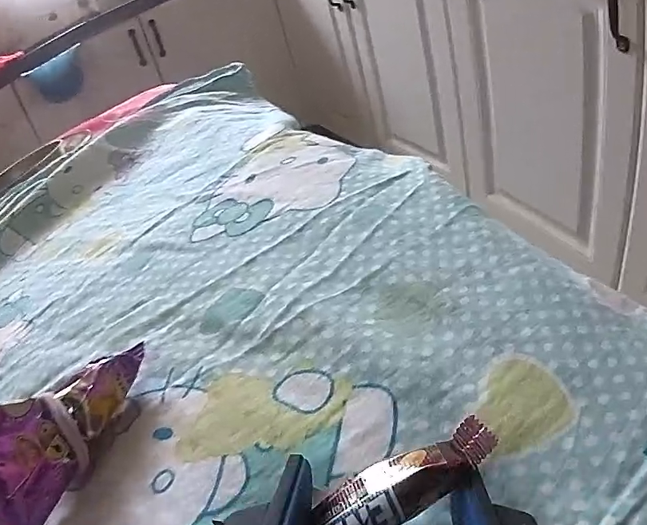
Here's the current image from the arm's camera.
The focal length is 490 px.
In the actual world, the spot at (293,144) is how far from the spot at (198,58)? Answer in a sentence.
The actual distance between the spot at (293,144) and the spot at (198,58) is close to 128.2 centimetres.
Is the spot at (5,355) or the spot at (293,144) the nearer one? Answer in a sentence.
Comparing the spot at (5,355) and the spot at (293,144), the smaller distance from the camera belongs to the spot at (5,355).
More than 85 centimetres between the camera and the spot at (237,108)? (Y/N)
N.
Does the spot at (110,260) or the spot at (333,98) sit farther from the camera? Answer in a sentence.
Of the two, the spot at (110,260) and the spot at (333,98), the farther is the spot at (333,98).
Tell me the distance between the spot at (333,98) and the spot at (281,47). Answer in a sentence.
Between the spot at (333,98) and the spot at (281,47), the distance is 27.1 centimetres.
